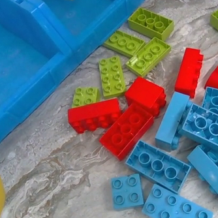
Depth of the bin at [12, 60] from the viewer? Roughly 41.9 centimeters
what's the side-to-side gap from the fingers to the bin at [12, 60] Left by 19.1 centimeters
